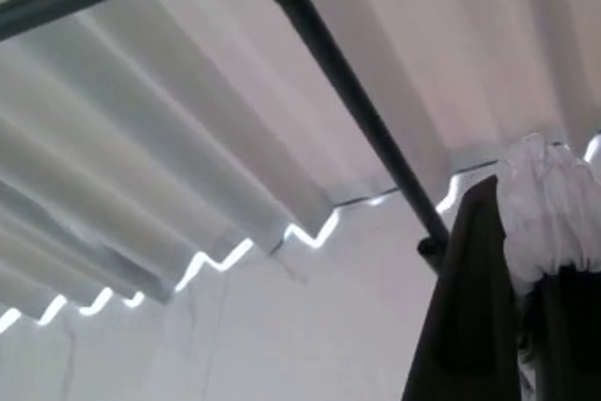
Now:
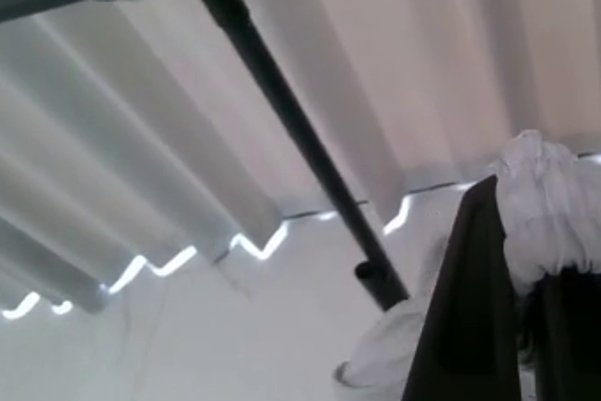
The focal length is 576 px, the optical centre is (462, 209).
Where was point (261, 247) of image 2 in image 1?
[314, 236]
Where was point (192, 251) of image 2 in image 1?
[248, 243]
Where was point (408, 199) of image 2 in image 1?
[456, 179]
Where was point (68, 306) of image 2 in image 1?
[139, 297]
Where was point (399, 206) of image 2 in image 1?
[448, 186]
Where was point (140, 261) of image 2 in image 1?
[201, 258]
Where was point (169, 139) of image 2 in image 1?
[220, 134]
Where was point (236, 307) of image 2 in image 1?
[295, 296]
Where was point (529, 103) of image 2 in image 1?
[574, 73]
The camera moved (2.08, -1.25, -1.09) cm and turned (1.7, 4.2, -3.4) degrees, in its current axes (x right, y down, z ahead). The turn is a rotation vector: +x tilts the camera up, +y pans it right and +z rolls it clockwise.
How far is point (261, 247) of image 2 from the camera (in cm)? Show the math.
In image 1: (314, 236)
Lens distortion: small
Without the rotation = (314, 236) rotated by (-1.7, -4.2, 3.4) degrees = (266, 244)
Parallax in x = 266 - 261 = 5 px, too small to triangulate
Depth by eye ≈ 172.1 cm
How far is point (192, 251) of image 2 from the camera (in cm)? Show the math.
In image 1: (248, 243)
Lens distortion: small
Without the rotation = (248, 243) rotated by (-1.7, -4.2, 3.4) degrees = (196, 247)
Parallax in x = 196 - 192 = 4 px, too small to triangulate
Depth by eye ≈ 175.1 cm
